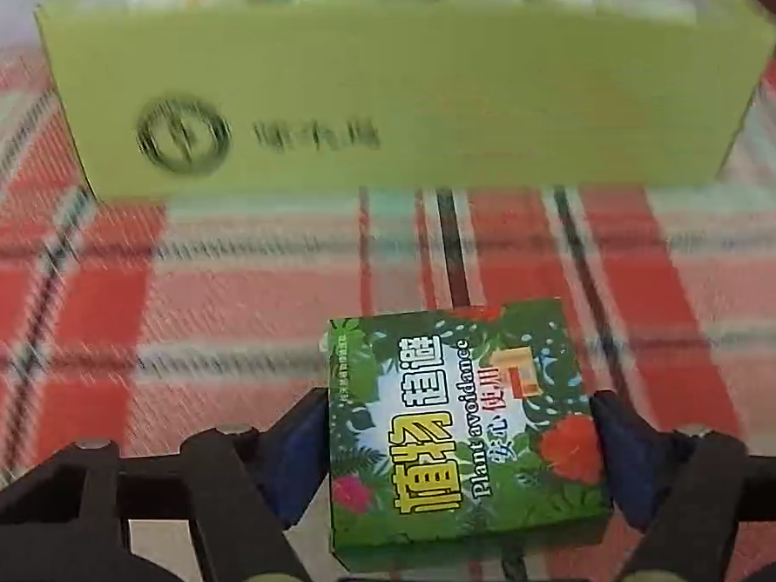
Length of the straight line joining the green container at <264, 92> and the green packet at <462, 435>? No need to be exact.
Looks like 14 centimetres.

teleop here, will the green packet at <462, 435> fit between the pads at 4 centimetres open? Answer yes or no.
No.

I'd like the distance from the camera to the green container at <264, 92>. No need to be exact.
I'd say 21 centimetres.

